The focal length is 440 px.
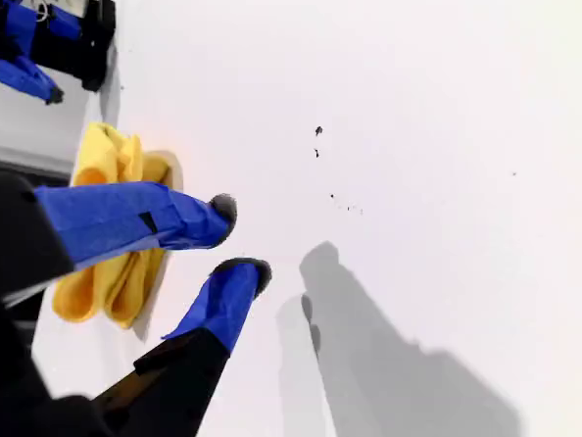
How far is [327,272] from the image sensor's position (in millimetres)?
146

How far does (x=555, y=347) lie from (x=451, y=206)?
0.129ft

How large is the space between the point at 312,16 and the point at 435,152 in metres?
0.090

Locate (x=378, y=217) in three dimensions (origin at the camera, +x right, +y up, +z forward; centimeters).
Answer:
(2.6, 0.0, 13.2)

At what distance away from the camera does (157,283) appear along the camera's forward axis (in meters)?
0.287

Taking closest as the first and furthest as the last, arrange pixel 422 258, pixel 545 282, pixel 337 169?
1. pixel 545 282
2. pixel 422 258
3. pixel 337 169

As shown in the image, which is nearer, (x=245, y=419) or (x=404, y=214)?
(x=404, y=214)

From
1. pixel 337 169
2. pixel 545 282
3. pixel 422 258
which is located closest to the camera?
pixel 545 282

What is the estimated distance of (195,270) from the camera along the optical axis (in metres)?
0.239

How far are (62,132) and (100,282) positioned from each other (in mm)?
730

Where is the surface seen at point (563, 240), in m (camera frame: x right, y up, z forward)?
(0.056, -0.005, 0.091)

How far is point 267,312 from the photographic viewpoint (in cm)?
17.2

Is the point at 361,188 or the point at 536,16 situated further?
the point at 361,188

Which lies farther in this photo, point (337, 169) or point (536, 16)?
point (337, 169)

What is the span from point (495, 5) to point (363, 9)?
0.051m

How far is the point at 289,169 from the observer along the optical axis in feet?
0.569

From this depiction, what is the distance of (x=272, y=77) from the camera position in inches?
7.65

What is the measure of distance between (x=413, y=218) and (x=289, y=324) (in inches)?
2.51

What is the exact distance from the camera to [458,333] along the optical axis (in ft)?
0.349

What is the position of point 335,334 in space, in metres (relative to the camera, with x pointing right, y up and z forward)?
(0.014, -0.037, 0.139)

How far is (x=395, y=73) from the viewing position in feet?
0.443

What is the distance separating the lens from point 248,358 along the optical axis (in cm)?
17.9
